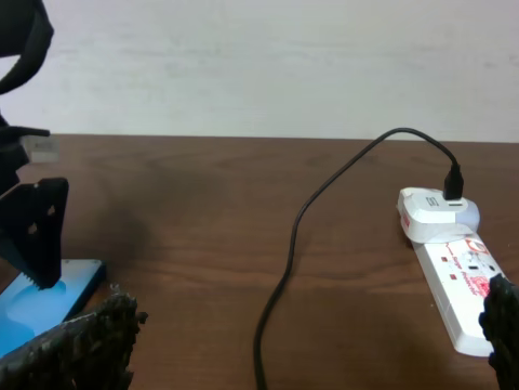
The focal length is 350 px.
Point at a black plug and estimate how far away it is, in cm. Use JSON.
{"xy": [454, 182], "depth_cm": 33.3}
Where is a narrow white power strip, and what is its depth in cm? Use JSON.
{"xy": [458, 264], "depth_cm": 31.2}
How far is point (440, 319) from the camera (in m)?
0.29
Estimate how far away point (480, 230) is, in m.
0.40
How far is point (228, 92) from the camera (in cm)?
57.7
